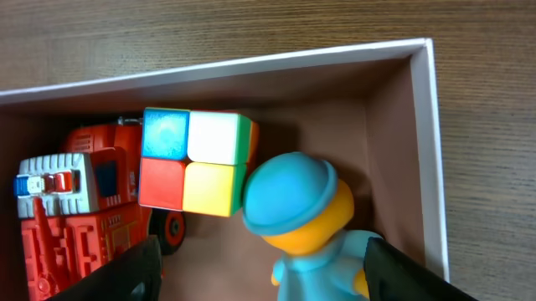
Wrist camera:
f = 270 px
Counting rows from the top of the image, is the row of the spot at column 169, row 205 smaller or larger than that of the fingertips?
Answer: smaller
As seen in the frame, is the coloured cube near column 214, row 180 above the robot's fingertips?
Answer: yes
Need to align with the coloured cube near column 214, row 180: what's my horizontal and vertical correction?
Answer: 2.4 centimeters left and 0.5 centimeters up
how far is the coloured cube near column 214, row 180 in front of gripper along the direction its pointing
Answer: 3.8 centimeters
